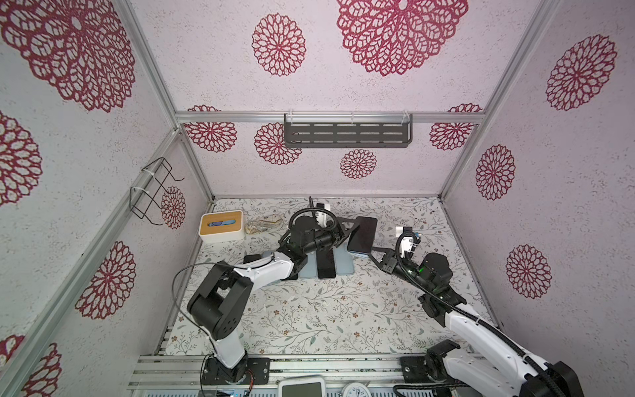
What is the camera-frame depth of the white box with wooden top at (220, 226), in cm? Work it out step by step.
Real span ≈ 14.0 cm
Edge pixels: (219, 211), (222, 242)
Span in the image = sqrt((222 - 219)^2 + (242 - 211)^2) = 31 px
Focal length ≈ 250 px
Depth = focal length * real span / span in the image = 250 * 14.0 / 31 = 112.9 cm
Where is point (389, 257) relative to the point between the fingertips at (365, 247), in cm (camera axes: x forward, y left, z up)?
-5.1, -5.8, -2.2
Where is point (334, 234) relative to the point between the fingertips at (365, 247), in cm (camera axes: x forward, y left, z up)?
-1.5, 9.2, 4.0
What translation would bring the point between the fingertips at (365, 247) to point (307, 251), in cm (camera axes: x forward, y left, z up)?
-0.6, 17.3, -1.2
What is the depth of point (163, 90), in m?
0.848
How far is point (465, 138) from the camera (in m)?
1.042
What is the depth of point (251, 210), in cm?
118.1
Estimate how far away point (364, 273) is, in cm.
97.6
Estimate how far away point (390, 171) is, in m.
1.182
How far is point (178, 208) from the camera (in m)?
1.003
